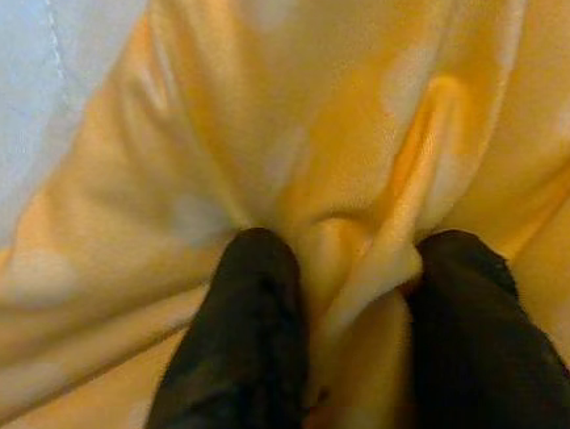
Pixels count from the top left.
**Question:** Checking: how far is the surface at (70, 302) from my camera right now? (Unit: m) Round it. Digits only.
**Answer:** 0.11

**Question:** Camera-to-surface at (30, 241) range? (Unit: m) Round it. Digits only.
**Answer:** 0.10

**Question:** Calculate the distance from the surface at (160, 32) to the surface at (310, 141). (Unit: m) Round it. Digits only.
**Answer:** 0.03

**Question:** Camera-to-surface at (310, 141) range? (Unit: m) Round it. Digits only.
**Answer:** 0.08

